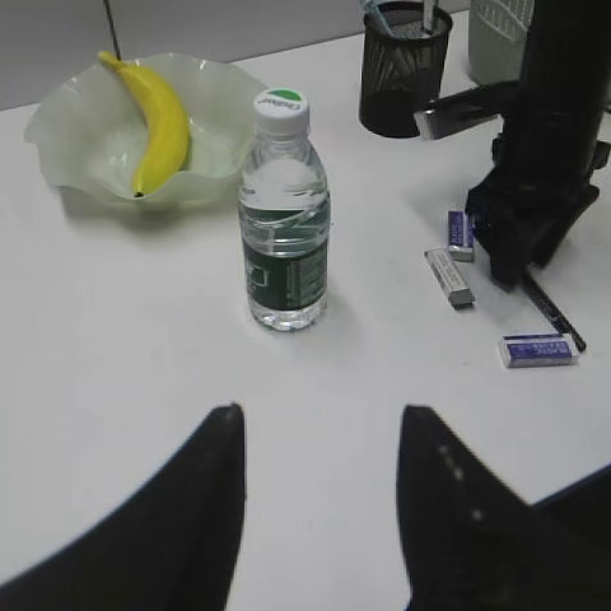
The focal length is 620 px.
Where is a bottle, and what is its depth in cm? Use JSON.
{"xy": [283, 191], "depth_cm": 36.5}
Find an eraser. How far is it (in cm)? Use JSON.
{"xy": [523, 350], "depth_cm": 43.2}
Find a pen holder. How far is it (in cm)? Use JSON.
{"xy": [404, 57], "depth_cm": 56.5}
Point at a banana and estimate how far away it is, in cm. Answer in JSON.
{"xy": [167, 120], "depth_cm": 57.4}
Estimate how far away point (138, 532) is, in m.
0.076
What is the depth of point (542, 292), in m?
0.475
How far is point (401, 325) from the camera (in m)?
0.458
